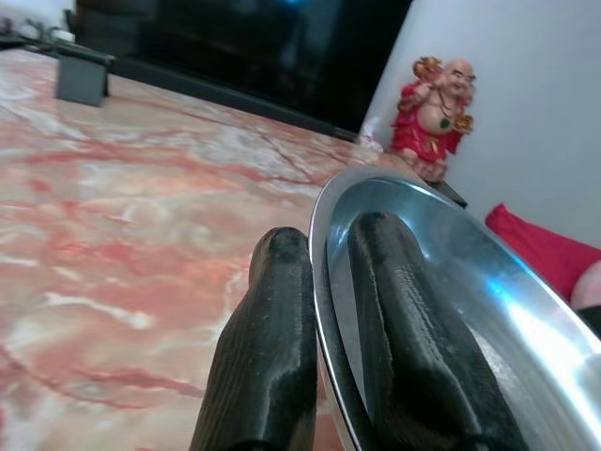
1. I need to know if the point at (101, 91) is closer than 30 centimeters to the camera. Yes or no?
No
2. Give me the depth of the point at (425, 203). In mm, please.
197
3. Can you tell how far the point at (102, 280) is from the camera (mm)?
286
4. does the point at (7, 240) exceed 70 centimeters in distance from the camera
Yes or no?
No
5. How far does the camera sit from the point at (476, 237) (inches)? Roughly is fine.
8
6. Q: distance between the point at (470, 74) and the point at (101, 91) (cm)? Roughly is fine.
128
